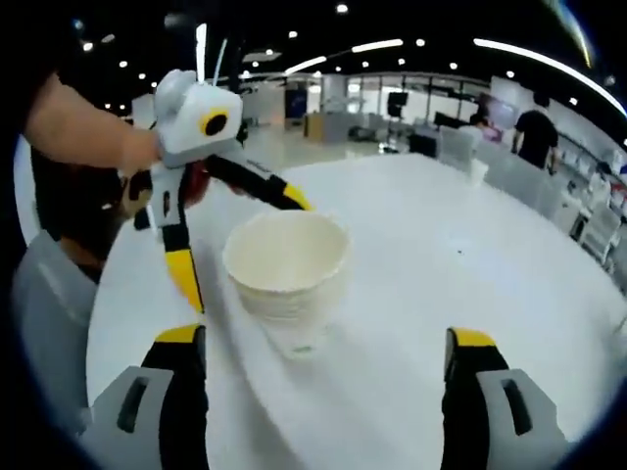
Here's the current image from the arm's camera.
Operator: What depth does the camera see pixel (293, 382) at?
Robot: 15.2cm
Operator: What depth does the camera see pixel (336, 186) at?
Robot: 51.5cm
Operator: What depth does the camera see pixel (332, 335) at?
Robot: 19.4cm
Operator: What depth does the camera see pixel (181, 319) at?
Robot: 19.4cm
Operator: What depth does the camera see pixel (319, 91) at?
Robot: 502.3cm
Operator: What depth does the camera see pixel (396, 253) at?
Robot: 30.0cm
